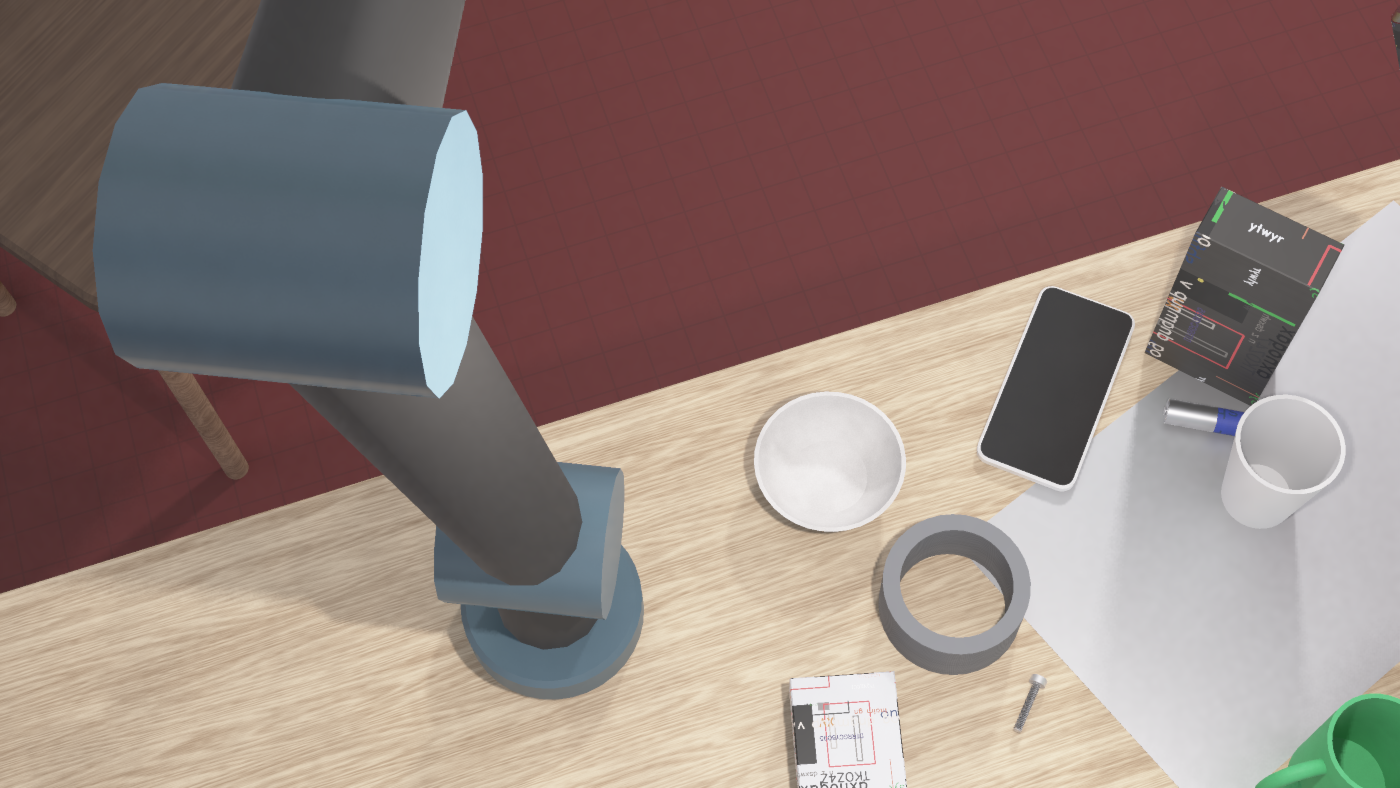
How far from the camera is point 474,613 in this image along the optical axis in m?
1.296

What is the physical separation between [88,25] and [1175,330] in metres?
1.197

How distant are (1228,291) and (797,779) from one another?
1.420ft

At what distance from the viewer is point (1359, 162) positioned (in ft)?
7.872

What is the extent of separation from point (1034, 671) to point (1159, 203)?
1.208 meters

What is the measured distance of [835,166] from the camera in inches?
95.12

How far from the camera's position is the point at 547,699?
1306mm

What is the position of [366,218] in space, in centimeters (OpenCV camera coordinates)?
(-10.1, -5.3, 58.2)

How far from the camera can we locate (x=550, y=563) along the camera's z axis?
1109 mm

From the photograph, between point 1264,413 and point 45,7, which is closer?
point 1264,413

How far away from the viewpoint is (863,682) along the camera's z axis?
1.274 metres

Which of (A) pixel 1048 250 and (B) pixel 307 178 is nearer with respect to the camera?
(B) pixel 307 178

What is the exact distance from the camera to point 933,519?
1302 millimetres

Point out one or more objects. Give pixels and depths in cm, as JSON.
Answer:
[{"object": "bolt", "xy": [1030, 699], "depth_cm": 128.9}, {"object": "phone", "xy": [1056, 388], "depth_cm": 138.4}]

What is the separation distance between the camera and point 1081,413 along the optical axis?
1.375m

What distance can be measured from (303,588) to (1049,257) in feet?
4.170

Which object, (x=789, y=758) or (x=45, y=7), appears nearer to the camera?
(x=789, y=758)

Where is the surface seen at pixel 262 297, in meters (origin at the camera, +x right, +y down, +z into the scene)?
(-0.135, -0.030, 0.590)
